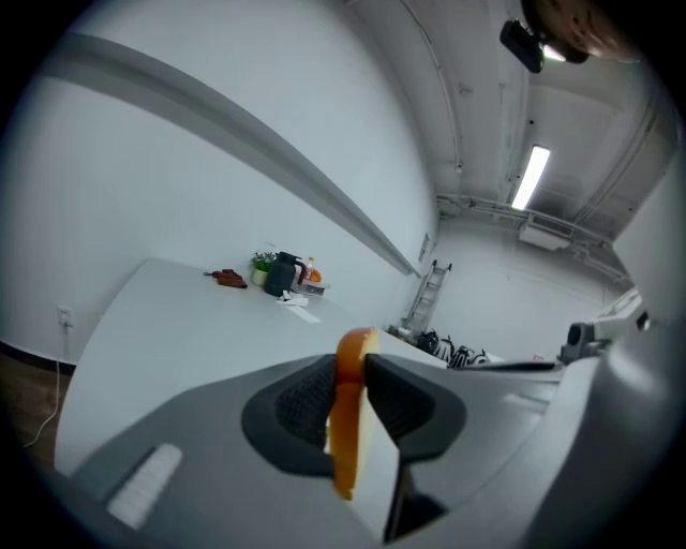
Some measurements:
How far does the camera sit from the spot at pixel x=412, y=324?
Looking through the camera, the spot at pixel x=412, y=324 is about 323 centimetres away.
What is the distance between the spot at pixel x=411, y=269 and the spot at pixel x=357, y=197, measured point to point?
The spot at pixel x=411, y=269 and the spot at pixel x=357, y=197 are 205 centimetres apart.
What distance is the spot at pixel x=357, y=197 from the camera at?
The depth of the spot at pixel x=357, y=197 is 112 centimetres.
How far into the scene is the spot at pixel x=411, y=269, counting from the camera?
The spot at pixel x=411, y=269 appears at a camera distance of 279 centimetres.
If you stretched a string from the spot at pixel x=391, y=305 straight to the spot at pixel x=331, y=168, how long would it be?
The distance from the spot at pixel x=391, y=305 to the spot at pixel x=331, y=168 is 231 centimetres.
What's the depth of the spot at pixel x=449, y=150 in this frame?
The depth of the spot at pixel x=449, y=150 is 171 centimetres.
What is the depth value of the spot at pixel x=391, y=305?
Measured from the camera, the spot at pixel x=391, y=305 is 267 centimetres away.
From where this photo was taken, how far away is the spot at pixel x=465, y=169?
The z-distance from the camera to the spot at pixel x=465, y=169 is 201 centimetres.
